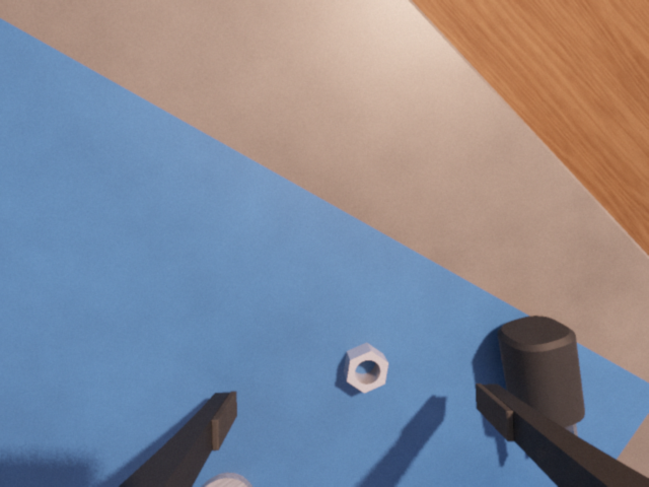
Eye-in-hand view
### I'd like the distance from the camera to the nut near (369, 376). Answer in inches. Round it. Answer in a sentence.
Measured from the camera, the nut near (369, 376) is 6 in away.

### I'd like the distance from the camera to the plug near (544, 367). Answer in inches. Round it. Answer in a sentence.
Measured from the camera, the plug near (544, 367) is 6 in away.

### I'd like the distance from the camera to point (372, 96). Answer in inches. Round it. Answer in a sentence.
Measured from the camera, point (372, 96) is 6 in away.

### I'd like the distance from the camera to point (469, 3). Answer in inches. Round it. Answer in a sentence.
Measured from the camera, point (469, 3) is 35 in away.

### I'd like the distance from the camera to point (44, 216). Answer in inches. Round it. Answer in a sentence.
Measured from the camera, point (44, 216) is 6 in away.

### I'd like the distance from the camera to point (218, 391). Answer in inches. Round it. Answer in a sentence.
Measured from the camera, point (218, 391) is 6 in away.

